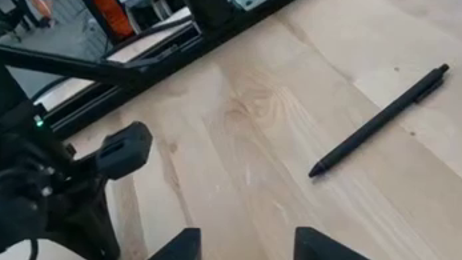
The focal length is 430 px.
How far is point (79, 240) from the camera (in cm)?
35.8
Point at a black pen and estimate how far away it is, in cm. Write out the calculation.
Location: (425, 87)
Edge pixels: (312, 176), (448, 68)
Span in pixels = √((448 − 312)² + (176 − 68)²) = 174 px
Actual span ≈ 14.3 cm
Distance from the camera = focal length × actual span / span in pixels = 430 × 14.3 / 174 = 35.3 cm
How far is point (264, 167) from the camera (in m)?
0.379
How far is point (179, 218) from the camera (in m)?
0.387
